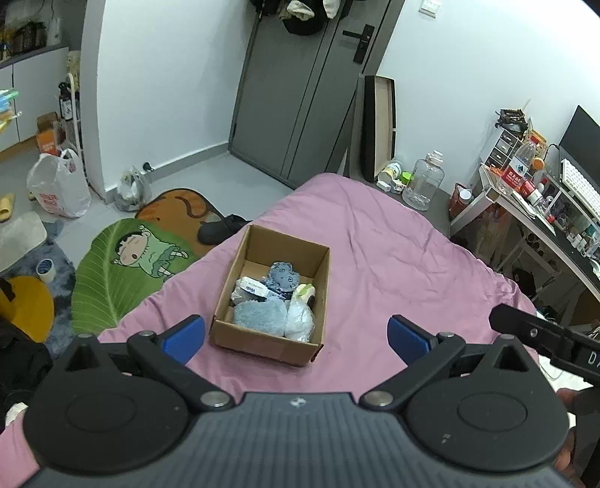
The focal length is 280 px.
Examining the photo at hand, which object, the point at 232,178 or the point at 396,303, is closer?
the point at 396,303

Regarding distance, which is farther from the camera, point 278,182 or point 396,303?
point 278,182

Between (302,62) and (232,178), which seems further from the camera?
(232,178)

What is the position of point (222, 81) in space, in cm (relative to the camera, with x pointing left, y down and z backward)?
(43.1, -97.2, -135.9)

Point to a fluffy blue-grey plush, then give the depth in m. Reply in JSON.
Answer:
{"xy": [258, 319], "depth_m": 0.384}

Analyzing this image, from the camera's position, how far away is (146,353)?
7.6 centimetres

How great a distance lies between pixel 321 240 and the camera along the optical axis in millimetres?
656

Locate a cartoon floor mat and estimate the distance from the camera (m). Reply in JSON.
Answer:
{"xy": [131, 262], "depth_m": 0.980}

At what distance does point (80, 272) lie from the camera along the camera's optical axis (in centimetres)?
85.7

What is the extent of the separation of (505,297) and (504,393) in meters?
0.841

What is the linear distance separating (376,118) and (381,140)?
0.138 meters

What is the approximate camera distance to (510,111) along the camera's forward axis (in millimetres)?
795

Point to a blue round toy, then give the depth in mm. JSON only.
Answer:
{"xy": [283, 276], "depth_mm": 515}

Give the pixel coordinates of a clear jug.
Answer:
(423, 180)

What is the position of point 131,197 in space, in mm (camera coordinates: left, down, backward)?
(764, -242, -1107)

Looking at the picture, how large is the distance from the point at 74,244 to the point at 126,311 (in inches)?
18.23

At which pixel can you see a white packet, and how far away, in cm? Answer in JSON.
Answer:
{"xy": [252, 288], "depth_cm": 42.4}

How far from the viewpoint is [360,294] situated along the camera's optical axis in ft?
1.860

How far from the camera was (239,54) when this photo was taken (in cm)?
130.6

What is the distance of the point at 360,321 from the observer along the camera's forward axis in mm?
518

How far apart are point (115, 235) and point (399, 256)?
3.706 ft

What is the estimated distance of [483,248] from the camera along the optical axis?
1.038m

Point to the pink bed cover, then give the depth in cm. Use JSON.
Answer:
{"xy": [394, 262], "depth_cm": 66.3}
